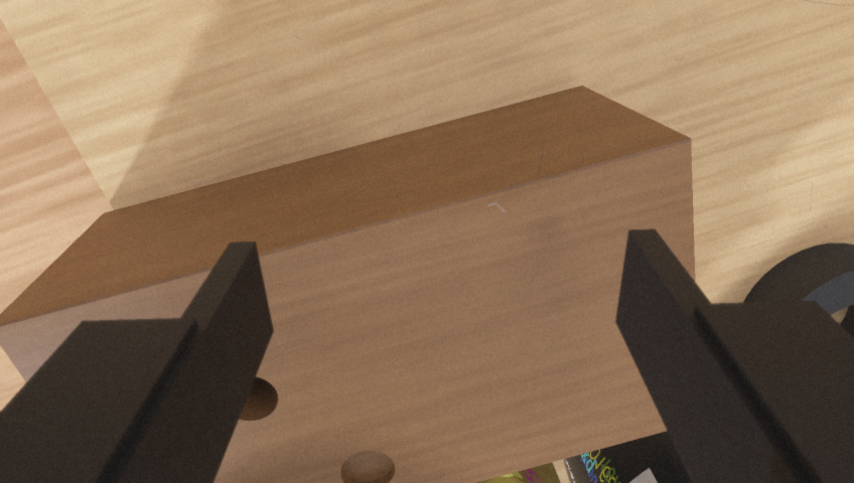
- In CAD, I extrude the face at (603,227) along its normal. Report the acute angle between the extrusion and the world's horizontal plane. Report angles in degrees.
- approximately 90 deg
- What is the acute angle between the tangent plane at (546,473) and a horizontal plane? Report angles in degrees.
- approximately 90 deg
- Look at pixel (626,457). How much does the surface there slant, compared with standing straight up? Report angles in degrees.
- approximately 4 deg
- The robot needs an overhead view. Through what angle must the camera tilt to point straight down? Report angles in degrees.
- approximately 26 deg
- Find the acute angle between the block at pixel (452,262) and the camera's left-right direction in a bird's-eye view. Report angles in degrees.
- approximately 13 deg
